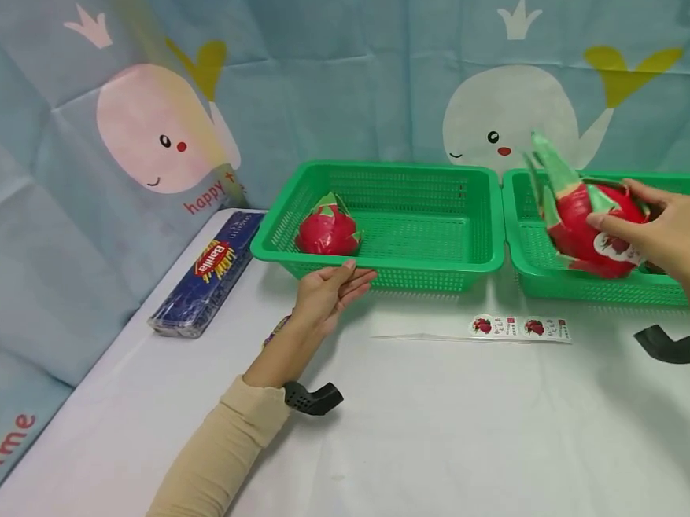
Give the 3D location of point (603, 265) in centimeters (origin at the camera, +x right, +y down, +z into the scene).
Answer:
(26.9, 0.8, 34.3)

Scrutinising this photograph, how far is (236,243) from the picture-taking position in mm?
650

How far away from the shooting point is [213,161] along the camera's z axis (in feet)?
2.436

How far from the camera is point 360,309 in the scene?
1.809 feet

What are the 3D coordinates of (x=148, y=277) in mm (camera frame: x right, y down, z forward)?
(-304, 34, 648)

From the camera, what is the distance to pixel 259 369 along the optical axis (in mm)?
405

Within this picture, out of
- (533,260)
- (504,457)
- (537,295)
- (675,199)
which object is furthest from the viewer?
(537,295)

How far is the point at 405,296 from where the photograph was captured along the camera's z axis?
0.556m

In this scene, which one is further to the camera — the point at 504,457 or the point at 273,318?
the point at 273,318

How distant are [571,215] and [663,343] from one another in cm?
16.9

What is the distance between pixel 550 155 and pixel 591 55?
19.8cm

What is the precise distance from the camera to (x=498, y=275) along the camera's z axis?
1.840 ft

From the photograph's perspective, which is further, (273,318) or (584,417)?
(273,318)

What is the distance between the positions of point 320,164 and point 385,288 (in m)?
0.272

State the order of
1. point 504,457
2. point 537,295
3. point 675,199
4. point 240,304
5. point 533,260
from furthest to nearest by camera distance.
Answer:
point 240,304
point 537,295
point 533,260
point 504,457
point 675,199

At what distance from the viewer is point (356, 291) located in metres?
0.483

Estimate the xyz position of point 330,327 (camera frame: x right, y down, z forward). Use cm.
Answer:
(-1.6, 9.1, 44.2)

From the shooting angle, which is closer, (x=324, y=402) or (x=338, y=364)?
(x=324, y=402)

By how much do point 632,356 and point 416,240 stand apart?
377 mm

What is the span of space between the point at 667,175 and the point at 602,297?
26.1 centimetres

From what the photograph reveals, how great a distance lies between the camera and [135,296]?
60.7 centimetres

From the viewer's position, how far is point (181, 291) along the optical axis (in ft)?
1.911

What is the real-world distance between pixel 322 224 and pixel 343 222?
0.035m
